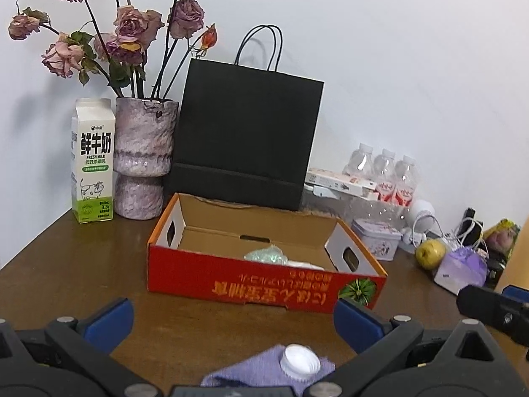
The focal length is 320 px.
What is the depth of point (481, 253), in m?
0.650
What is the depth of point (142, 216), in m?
0.619
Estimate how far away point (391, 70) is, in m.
0.611
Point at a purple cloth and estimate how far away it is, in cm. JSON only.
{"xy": [262, 370], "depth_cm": 27.7}
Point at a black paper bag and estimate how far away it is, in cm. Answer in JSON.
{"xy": [246, 127], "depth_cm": 55.9}
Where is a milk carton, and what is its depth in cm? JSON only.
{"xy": [93, 119], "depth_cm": 50.3}
